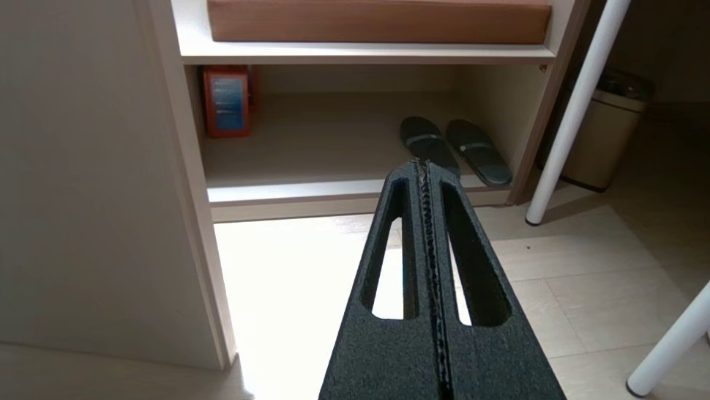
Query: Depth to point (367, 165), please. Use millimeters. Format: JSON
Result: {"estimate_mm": 1259}
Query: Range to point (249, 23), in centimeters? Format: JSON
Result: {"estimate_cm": 90.1}
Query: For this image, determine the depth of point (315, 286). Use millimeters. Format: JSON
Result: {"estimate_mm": 1040}
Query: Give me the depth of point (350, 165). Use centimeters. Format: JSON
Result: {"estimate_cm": 125.9}
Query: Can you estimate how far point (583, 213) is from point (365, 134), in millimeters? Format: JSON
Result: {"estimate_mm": 635}
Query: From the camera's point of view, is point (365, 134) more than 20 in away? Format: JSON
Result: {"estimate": true}
